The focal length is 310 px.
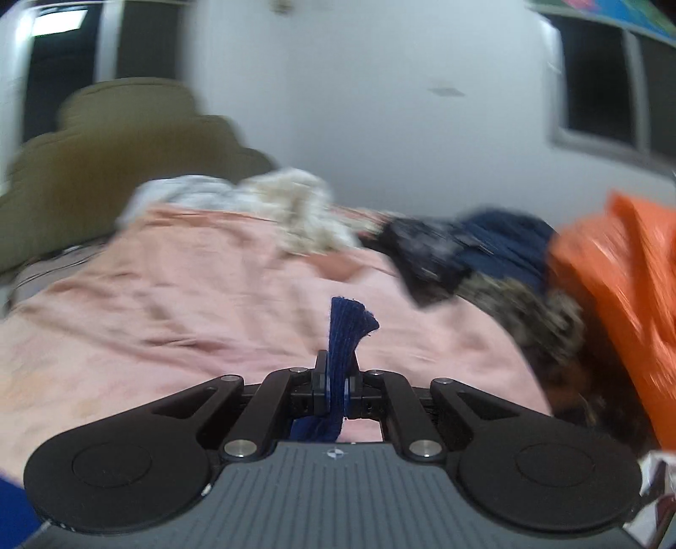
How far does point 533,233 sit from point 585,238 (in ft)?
0.632

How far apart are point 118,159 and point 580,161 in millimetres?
2285

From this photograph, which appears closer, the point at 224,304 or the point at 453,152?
the point at 224,304

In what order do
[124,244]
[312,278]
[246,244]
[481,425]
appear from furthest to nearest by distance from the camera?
[124,244], [246,244], [312,278], [481,425]

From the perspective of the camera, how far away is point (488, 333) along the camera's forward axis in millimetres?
264

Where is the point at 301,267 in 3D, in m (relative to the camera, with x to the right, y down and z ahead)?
(-0.053, -0.021, 0.472)

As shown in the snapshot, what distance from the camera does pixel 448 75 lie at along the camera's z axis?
135.8cm

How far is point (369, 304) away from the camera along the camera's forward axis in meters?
0.341

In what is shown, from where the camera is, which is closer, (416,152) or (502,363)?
(502,363)

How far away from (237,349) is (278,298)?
0.307 ft

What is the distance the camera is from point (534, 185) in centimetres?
129.6

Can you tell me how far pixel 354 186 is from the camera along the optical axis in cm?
195.6

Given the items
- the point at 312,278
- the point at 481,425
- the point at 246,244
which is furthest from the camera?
the point at 246,244

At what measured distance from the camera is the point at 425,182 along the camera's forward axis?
165.3cm

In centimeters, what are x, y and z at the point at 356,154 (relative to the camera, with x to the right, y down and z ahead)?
(12.9, -80.8, 186.7)

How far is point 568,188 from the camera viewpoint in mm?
1196

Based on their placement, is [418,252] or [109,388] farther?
[418,252]

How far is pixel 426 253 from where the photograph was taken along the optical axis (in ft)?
1.826

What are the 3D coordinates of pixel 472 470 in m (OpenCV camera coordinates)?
(0.026, 0.036, 0.047)

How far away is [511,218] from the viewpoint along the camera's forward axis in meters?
0.545

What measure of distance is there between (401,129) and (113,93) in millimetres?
1593

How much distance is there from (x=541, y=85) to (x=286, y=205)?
1.476 metres

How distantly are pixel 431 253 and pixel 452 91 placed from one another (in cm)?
137.3
